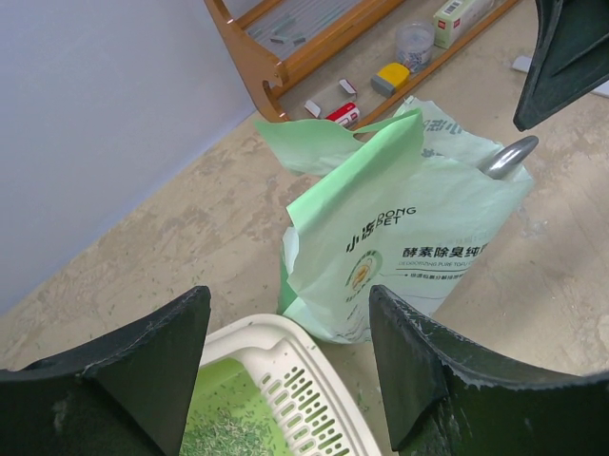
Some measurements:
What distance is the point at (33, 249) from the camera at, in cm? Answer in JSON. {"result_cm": 57.8}
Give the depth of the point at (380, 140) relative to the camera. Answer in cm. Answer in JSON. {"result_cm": 21.0}
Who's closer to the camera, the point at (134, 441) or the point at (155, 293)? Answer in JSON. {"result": "point at (134, 441)"}
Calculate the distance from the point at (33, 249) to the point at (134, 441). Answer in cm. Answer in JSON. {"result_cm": 63.5}
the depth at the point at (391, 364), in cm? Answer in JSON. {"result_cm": 11.2}
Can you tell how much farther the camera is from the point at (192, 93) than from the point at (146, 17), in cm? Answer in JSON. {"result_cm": 10.7}
